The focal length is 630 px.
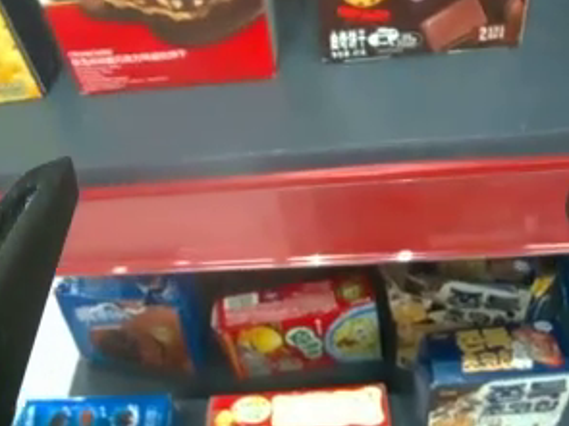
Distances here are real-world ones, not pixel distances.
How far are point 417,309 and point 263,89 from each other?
1.096 ft

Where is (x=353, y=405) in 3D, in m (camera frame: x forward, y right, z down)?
(0.519, 0.058, 0.158)

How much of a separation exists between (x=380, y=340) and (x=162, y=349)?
0.712ft

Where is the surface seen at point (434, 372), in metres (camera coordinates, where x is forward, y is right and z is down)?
(0.461, 0.110, 0.117)

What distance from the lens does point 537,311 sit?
0.51 metres

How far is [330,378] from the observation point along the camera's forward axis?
0.63m

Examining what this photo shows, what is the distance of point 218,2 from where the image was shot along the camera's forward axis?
0.868ft

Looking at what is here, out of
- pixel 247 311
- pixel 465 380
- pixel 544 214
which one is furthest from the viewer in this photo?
pixel 247 311

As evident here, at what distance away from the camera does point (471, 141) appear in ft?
0.82

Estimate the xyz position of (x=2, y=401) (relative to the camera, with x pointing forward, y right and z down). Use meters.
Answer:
(0.093, -0.042, 0.028)

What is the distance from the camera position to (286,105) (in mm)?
279

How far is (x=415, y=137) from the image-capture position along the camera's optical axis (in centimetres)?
25.4

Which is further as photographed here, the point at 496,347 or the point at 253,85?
the point at 496,347

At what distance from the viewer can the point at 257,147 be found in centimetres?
26.3

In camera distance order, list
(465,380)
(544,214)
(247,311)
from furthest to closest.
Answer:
(247,311) → (465,380) → (544,214)

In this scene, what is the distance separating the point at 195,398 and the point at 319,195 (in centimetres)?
43.7

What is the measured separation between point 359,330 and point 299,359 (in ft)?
0.23

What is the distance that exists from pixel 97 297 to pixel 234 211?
15.25 inches

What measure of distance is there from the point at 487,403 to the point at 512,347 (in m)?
0.05

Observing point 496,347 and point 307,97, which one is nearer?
point 307,97

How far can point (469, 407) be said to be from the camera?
48.2 centimetres

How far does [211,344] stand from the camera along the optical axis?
0.65 meters

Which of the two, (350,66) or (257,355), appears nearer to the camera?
(350,66)
